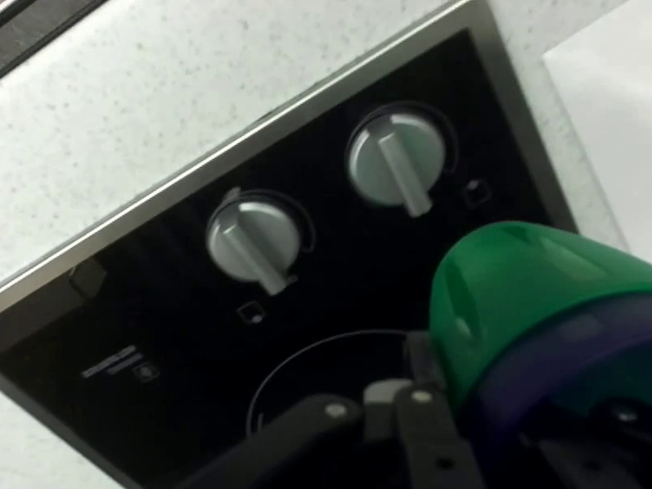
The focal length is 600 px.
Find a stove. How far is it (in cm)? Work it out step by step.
Position in the image: (231, 301)
Opposite edges: (47, 426), (531, 120)
Size in pixels = sqrt((531 - 47)^2 + (426 - 120)^2) = 573 px
True size ≈ 30.0 cm
Depth = focal length * true size / size in pixels = 600 * 30.0 / 573 = 31.4 cm
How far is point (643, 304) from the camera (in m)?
0.124
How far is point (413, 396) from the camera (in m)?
0.128
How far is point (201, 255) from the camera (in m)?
0.287
